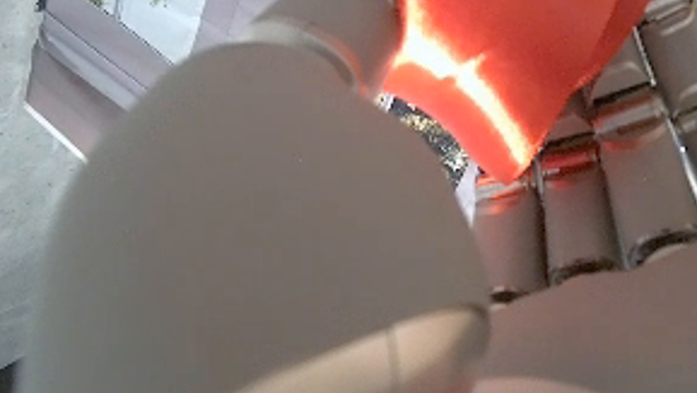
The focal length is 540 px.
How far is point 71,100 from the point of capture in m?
0.907

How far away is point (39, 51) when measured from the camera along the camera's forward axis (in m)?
0.922

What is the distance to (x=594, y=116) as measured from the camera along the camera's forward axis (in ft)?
0.362

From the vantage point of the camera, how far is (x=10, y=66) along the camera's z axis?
1003mm

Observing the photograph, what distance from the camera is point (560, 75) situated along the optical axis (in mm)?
92

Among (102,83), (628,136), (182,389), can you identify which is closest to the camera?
(182,389)

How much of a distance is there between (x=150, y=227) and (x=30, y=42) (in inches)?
40.63

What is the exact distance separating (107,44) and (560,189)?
0.833 meters

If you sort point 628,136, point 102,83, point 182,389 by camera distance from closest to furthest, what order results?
1. point 182,389
2. point 628,136
3. point 102,83

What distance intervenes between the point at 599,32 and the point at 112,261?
3.07 inches

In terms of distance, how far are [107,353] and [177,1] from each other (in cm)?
76.3

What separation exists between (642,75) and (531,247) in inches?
1.73

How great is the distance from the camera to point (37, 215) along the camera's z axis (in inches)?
48.57

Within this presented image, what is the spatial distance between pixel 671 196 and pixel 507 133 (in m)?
0.034

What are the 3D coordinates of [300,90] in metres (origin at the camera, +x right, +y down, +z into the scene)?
(-0.005, -0.012, 0.068)

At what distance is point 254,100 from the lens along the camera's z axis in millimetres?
67

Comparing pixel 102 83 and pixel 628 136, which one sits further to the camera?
pixel 102 83

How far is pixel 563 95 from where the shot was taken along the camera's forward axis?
94mm

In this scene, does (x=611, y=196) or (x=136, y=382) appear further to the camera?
(x=611, y=196)

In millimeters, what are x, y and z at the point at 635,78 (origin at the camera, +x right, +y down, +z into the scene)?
(64, -24, 107)

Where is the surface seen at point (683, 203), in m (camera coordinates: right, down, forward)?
(0.064, 0.002, 0.091)

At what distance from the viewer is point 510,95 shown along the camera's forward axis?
0.319 ft
